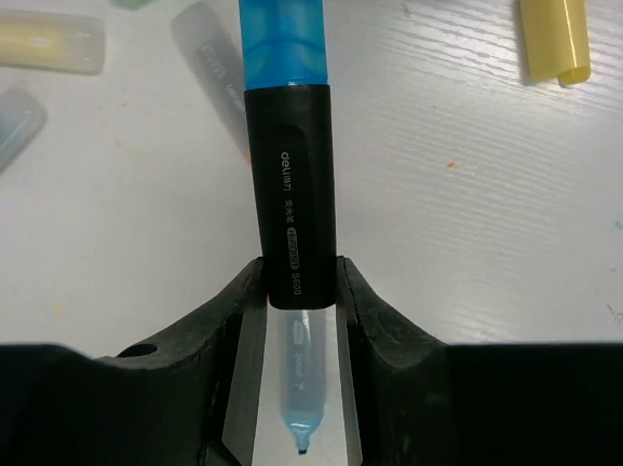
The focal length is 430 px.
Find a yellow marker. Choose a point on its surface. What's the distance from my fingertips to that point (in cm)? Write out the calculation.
Where the fingertips would meet: at (302, 267), depth ~ 14.9 cm
Yellow marker: at (28, 39), depth ~ 21.7 cm
Forward = object depth - fingertip depth = 21.7 - 14.9 = 6.8 cm
Right of the fingertips ~ -14.3 cm
Down from the fingertips ~ -10.8 cm
Straight-line distance = sqrt(forward**2 + right**2 + down**2) = sqrt(6.8**2 + (-14.3)**2 + (-10.8)**2) = 19.2 cm
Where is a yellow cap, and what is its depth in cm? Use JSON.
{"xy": [551, 3], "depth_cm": 17.2}
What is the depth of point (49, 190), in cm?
24.2
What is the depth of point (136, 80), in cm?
22.3
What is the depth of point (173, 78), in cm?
22.0
